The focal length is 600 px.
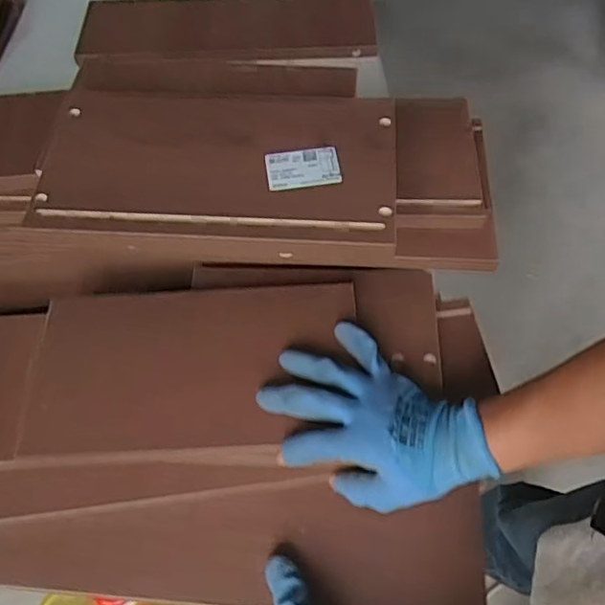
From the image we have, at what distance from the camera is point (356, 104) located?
1.753 feet

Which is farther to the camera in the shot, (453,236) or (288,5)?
(288,5)

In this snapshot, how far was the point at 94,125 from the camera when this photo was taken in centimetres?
53.8

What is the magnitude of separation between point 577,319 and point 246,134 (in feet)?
4.79

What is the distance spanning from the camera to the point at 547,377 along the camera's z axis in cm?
44.2

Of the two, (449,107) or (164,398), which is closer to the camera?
(164,398)

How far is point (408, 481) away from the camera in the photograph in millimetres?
479

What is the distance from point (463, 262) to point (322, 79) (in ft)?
0.76

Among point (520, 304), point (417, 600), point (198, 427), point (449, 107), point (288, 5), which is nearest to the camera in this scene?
point (417, 600)

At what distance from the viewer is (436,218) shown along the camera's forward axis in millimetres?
575

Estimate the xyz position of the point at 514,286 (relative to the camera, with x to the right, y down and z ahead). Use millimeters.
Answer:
(610, -45, 1716)

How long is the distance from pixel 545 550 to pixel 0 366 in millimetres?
526

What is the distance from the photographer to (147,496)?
0.52 meters

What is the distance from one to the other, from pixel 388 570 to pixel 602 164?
1706 millimetres

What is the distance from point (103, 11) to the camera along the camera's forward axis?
0.94m

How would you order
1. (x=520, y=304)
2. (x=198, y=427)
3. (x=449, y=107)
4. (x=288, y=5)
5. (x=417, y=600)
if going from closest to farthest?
(x=417, y=600), (x=198, y=427), (x=449, y=107), (x=288, y=5), (x=520, y=304)

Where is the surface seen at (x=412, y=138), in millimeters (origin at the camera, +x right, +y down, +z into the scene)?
(114, -171, 621)

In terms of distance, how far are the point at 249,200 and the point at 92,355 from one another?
0.21 m

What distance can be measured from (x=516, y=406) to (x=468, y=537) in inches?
5.10

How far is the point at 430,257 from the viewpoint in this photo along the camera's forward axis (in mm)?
588

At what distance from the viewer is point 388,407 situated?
0.49 meters

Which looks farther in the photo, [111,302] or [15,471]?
[111,302]

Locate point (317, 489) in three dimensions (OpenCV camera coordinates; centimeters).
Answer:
(1.3, 16.5, 52.6)
